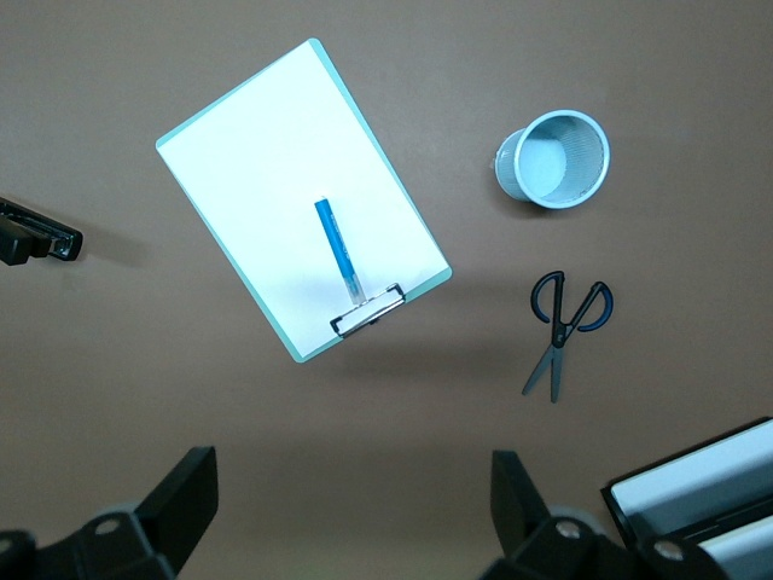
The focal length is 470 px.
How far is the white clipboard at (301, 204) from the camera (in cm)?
55.3
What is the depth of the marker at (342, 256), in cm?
54.6
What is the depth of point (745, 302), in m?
0.555
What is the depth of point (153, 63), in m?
0.518
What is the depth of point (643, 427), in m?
0.587
